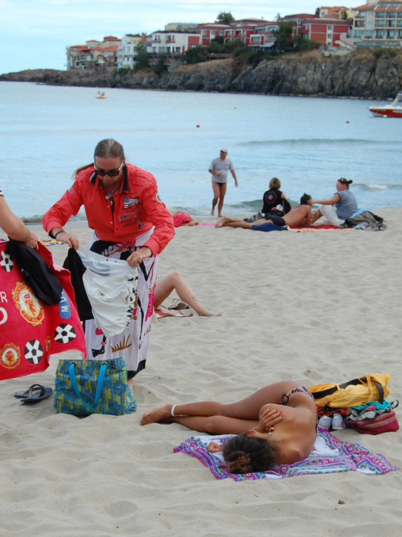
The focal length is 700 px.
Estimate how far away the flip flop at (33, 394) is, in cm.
473.8
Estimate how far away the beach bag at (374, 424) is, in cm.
417.2
